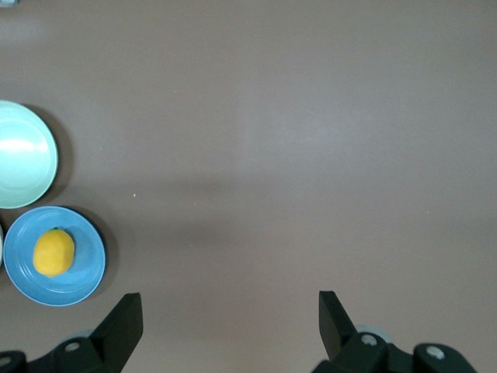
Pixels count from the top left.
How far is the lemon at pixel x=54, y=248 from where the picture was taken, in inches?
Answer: about 21.1 in
